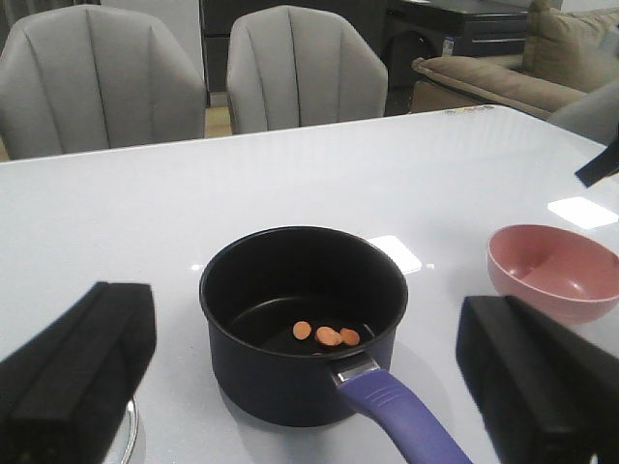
By my estimate, point (327, 38) is 1.30 m from the camera.
The 3D distance between point (365, 429) and point (327, 38) comes to 1.13 m.
Seen from the camera, point (365, 429) lies at a depth of 0.37 m.
The z-distance from the camera to point (79, 237) is 0.57 m.
The camera's distance to point (578, 139) is greater than its distance to point (586, 271) by 0.42 m.
By my estimate, point (102, 102) is 1.16 m from the camera.
The straight-line distance between point (586, 271) and point (79, 237) is 0.57 m.
The depth of point (320, 145) is 0.85 m.
